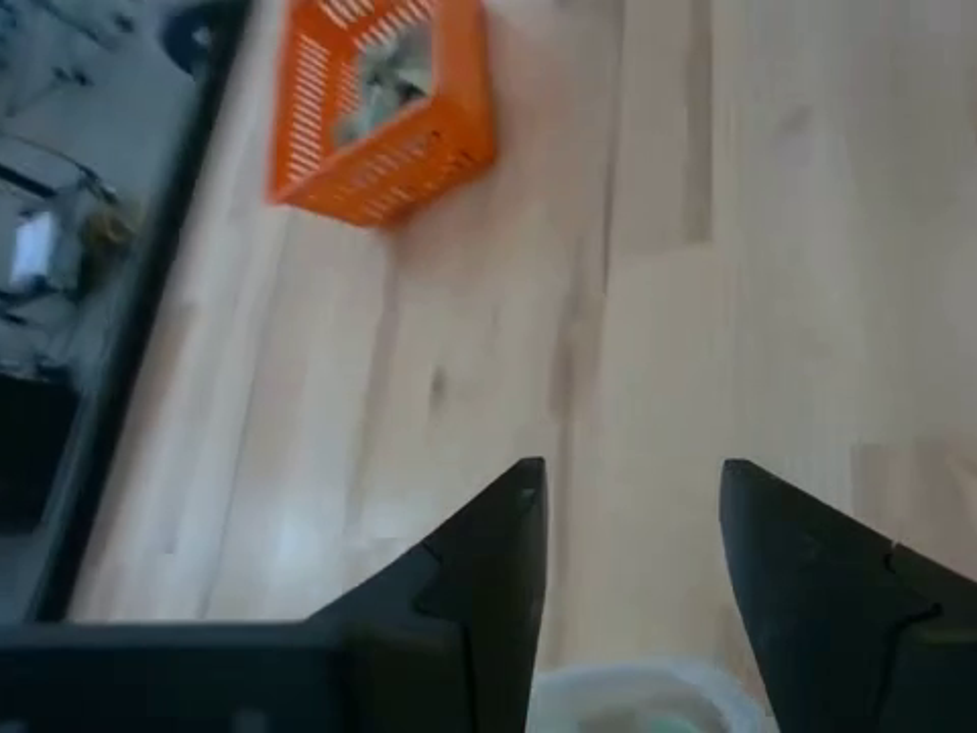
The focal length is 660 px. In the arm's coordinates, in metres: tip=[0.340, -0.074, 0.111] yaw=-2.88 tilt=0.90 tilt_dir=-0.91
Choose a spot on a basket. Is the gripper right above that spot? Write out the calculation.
Basket: pixel (363, 182)
Spot straight below the gripper: (772, 579)
Error right in the picture: about -0.159 m
Error up in the picture: about 0.188 m
Picture right, in the arm's axes = (cos(yaw), sin(yaw)) = (cos(-2.88), sin(-2.88)) = (-0.966, -0.259)
Picture up, in the arm's axes = (-sin(yaw), cos(yaw)) = (0.259, -0.966)
Move = error right * picture right + error up * picture up = -0.159 * (-0.966, -0.259) + 0.188 * (0.259, -0.966) = (0.202, -0.140) m
New position = tip + move = (0.340, -0.074) + (0.202, -0.140) = (0.542, -0.214) m
Distance to move = sqrt(0.202^2 + (-0.140)^2) = 0.246 m
Lined up (within 0.02 m)? 0.246 >= 0.02, so no
